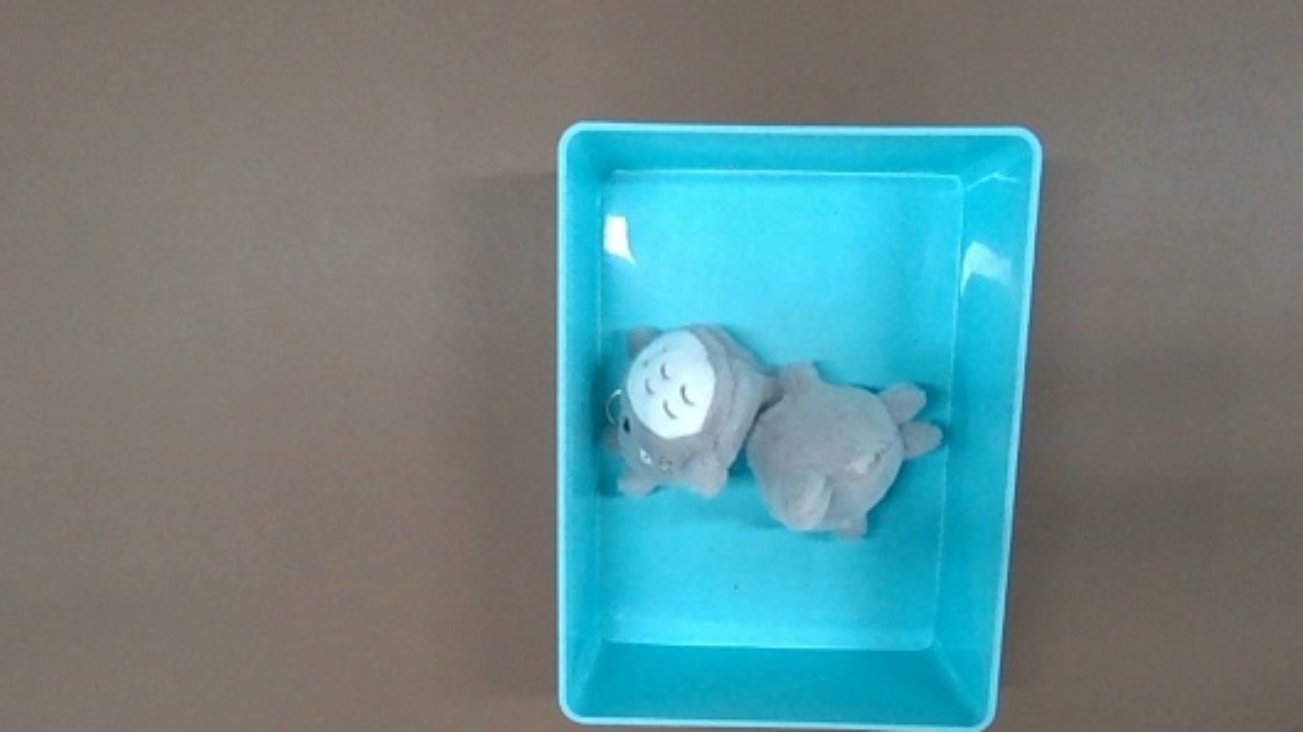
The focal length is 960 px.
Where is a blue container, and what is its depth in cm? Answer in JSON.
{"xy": [865, 252], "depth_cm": 58.2}
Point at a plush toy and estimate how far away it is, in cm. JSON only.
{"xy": [826, 449], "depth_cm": 53.0}
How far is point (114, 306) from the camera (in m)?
0.600
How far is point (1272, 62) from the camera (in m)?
0.555
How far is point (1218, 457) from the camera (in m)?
0.597
